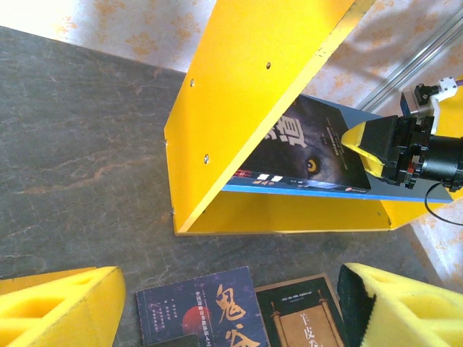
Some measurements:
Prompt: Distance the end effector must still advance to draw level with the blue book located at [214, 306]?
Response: around 0.176 m

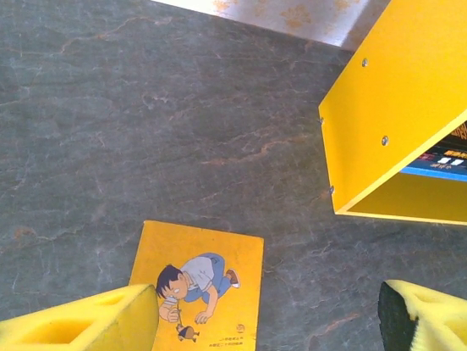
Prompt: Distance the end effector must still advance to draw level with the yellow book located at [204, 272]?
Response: around 0.222 m

